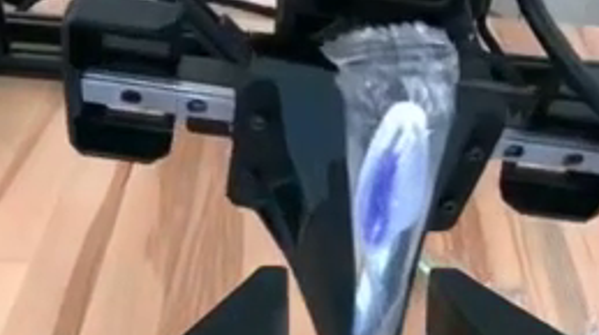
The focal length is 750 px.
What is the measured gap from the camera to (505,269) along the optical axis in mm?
499

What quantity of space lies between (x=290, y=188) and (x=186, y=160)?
0.339 m

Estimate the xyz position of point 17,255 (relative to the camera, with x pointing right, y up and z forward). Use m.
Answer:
(-0.178, -0.055, 0.468)

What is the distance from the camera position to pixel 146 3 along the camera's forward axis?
22.3 centimetres

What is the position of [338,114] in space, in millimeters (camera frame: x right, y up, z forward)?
(11, 15, 207)

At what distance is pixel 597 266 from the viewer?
1.662 feet

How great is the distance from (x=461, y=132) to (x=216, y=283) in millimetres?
280

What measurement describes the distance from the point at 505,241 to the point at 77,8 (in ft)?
1.247

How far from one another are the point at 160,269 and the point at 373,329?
1.031 feet

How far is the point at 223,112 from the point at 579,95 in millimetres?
107

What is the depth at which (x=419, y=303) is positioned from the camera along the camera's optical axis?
18.30 inches

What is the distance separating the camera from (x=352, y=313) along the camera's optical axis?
179mm

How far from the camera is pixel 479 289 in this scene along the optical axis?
0.311ft

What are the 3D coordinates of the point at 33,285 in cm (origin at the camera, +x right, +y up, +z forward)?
(-16.1, -7.1, 45.0)

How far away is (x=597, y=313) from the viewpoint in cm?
47.5

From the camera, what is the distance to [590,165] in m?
0.246

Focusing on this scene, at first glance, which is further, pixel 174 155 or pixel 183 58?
pixel 174 155

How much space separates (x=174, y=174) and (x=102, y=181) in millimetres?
51

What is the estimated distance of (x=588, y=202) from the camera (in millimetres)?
258
